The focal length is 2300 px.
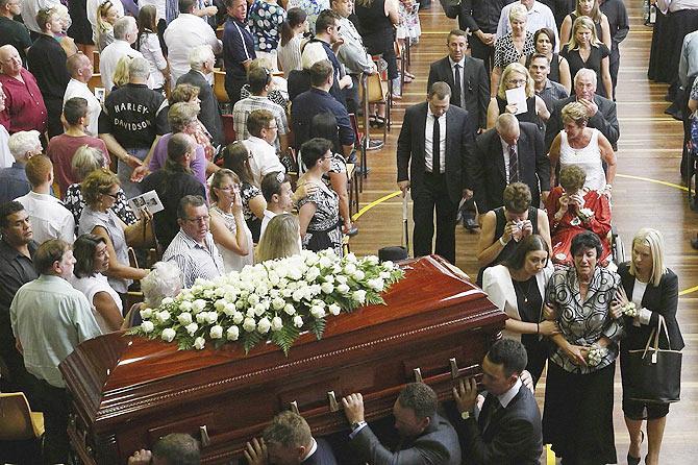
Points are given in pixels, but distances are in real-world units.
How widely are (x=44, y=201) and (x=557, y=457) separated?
3264 mm

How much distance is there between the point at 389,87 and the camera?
77.5 ft

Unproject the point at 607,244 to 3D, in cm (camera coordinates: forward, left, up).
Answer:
(1453, -163, -8)

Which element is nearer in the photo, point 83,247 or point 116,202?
point 83,247

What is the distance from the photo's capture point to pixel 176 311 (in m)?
9.57

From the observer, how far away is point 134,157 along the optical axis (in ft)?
51.0

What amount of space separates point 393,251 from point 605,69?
7.90 m

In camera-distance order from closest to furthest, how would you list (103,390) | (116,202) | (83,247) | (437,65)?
(103,390) → (83,247) → (116,202) → (437,65)

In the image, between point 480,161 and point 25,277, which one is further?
point 480,161

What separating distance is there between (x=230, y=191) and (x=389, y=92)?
10.7 metres

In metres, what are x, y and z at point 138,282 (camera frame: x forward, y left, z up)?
(13.52, 1.24, -0.29)

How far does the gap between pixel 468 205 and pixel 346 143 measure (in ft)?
5.80

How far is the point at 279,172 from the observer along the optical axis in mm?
14141

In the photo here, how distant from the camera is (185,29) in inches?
760

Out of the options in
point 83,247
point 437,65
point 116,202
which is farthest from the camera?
point 437,65

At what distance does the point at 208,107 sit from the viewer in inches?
672

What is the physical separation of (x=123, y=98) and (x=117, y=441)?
22.9ft

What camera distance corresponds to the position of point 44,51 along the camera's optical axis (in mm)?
18344

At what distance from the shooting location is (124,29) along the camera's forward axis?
692 inches

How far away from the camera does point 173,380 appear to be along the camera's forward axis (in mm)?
8922

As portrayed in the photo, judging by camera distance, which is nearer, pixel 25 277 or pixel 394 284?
pixel 394 284

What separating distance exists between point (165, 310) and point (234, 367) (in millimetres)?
635

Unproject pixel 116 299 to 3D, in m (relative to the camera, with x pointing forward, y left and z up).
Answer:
(11.39, 1.15, -0.33)
